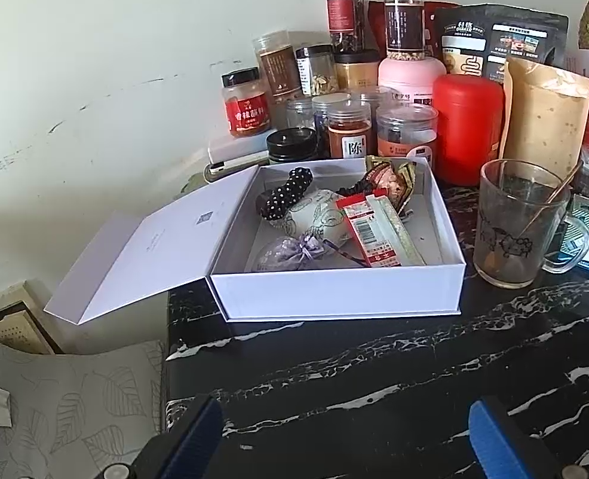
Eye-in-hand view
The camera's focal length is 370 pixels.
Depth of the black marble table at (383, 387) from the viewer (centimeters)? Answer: I'd say 26.7 centimeters.
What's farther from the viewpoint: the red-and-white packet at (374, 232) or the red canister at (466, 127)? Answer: the red canister
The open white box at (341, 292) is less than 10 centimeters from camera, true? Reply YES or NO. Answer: NO
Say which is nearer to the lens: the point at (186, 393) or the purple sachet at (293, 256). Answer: The point at (186, 393) is nearer the lens.
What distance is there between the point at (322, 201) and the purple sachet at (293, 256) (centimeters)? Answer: About 8.5 centimeters apart.
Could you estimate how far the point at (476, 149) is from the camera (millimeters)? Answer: It's about 456 millimeters away.
